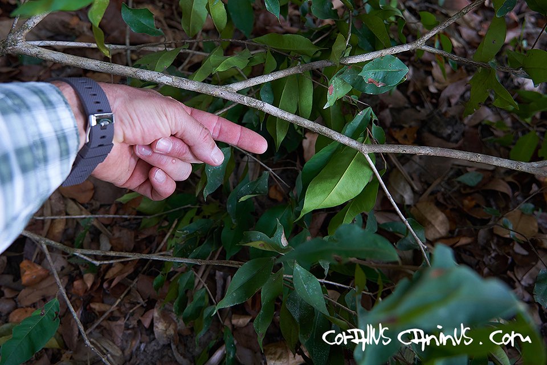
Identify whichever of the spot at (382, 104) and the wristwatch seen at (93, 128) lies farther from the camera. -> The spot at (382, 104)
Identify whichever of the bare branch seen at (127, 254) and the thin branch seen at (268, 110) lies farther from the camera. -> The bare branch
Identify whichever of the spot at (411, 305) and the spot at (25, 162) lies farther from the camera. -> The spot at (25, 162)
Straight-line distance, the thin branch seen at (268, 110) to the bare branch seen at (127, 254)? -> 19.0 cm
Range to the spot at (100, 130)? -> 42.1 cm
